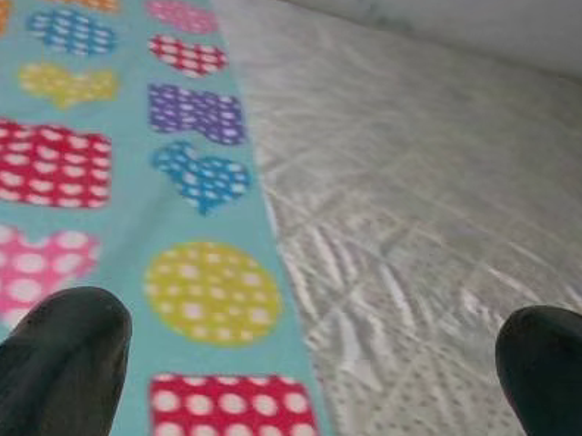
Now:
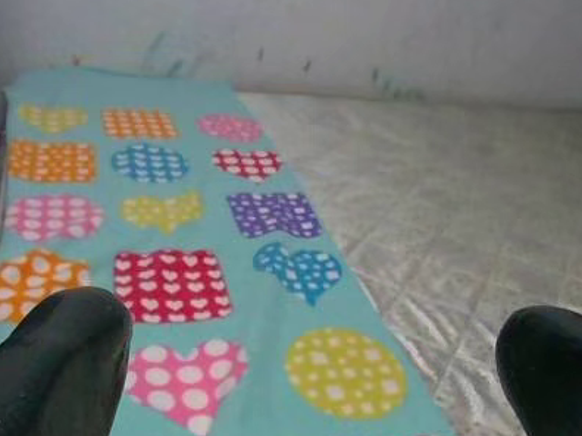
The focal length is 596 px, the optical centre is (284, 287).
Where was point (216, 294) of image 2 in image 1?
[95, 183]
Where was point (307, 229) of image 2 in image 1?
[229, 136]
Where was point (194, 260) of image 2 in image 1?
[83, 143]
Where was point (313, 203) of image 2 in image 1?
[247, 111]
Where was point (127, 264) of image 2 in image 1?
[1, 133]
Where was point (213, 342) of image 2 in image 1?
[71, 233]
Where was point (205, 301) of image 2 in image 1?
[79, 188]
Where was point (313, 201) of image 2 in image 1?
[248, 110]
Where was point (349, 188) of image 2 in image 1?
[292, 104]
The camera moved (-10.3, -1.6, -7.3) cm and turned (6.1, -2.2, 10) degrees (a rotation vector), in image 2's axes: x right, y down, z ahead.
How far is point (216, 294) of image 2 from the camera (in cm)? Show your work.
In image 1: (95, 183)
Lens distortion: small
With the camera's turn undone = (95, 183) rotated by (-6.1, 2.2, -10) degrees = (112, 279)
Shift in x = 112 - 216 = -104 px
Pixels from centre = 112 - 284 = -172 px
Depth = (focal length · move right - pixels from centre · move ahead) / shift = (596 · (-10.3) - (-172) · (-7.3)) / (-104) = (-6138.8 - 1255.6) / (-104) = -7394.4 / (-104) = 71.1 cm
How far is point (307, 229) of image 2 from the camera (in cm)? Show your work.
In image 1: (229, 136)
Lens distortion: small
With the camera's turn undone = (229, 136) rotated by (-6.1, 2.2, -10) degrees = (233, 212)
Shift in x = 233 - 307 = -74 px
Pixels from centre = 233 - 284 = -51 px
Depth = (focal length · move right - pixels from centre · move ahead) / shift = (596 · (-10.3) - (-51) · (-7.3)) / (-74) = (-6138.8 - 372.3) / (-74) = -6511.1 / (-74) = 88.0 cm
